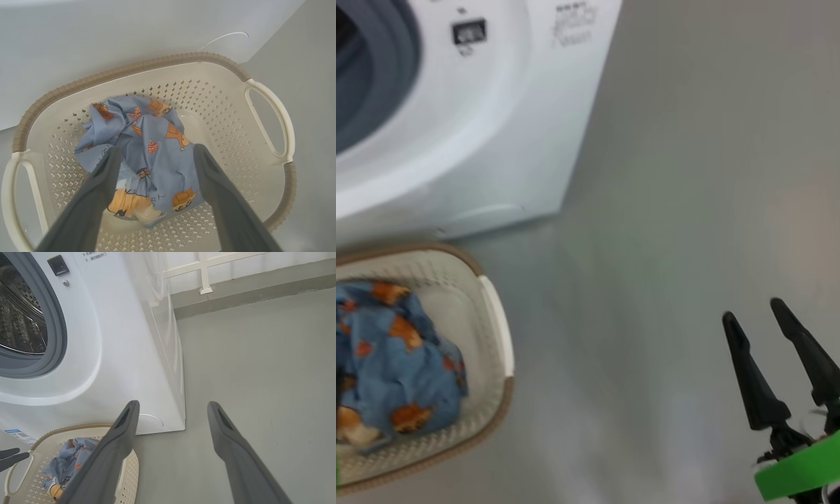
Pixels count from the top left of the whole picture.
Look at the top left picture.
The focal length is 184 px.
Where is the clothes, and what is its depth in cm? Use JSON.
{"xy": [145, 136], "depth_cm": 22.7}
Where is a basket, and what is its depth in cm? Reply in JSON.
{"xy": [133, 67], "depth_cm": 22.1}
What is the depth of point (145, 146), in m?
0.226
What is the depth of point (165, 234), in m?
0.242
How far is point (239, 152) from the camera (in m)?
0.268
